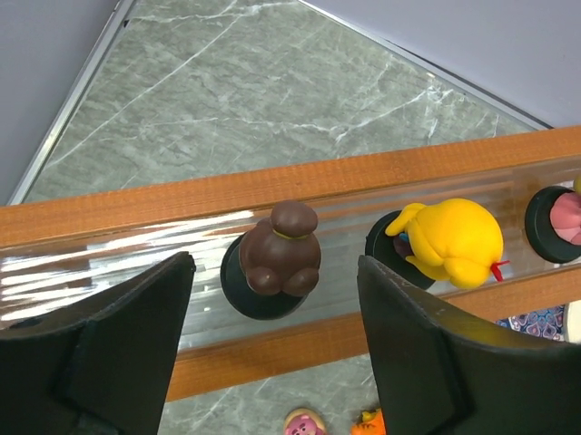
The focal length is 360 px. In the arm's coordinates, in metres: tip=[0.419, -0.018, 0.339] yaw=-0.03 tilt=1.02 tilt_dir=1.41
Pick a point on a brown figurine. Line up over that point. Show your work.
Brown figurine: pixel (279, 249)
Where the gripper would land: (275, 261)
Error right in the picture ≈ -0.002 m
Error up in the picture ≈ 0.005 m
Picture right, in the arm's axes = (cos(yaw), sin(yaw)) = (cos(-0.03), sin(-0.03)) = (1.000, -0.030)
Picture up, in the arm's axes = (-sin(yaw), cos(yaw)) = (0.030, 1.000)
Move = error right × picture right + error up × picture up = -0.002 × (1.000, -0.030) + 0.005 × (0.030, 1.000) = (-0.002, 0.005) m
New position = tip + move = (0.419, -0.018) + (-0.002, 0.005) = (0.417, -0.013) m
Distance to move = √((-0.002)² + 0.005²) = 0.005 m
Lined up to begin with (within 0.02 m)? 0.005 < 0.02, so yes
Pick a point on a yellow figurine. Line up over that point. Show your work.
Yellow figurine: pixel (455, 236)
Where the gripper would land: (275, 261)
Error right in the picture ≈ 0.068 m
Error up in the picture ≈ 0.011 m
Picture right, in the arm's axes = (cos(yaw), sin(yaw)) = (cos(-0.03), sin(-0.03)) = (1.000, -0.030)
Picture up, in the arm's axes = (-sin(yaw), cos(yaw)) = (0.030, 1.000)
Move = error right × picture right + error up × picture up = 0.068 × (1.000, -0.030) + 0.011 × (0.030, 1.000) = (0.068, 0.009) m
New position = tip + move = (0.419, -0.018) + (0.068, 0.009) = (0.487, -0.009) m
Distance to move = √(0.068² + 0.009²) = 0.069 m
Lined up to begin with (within 0.02 m)? 0.069 ≥ 0.02, so no
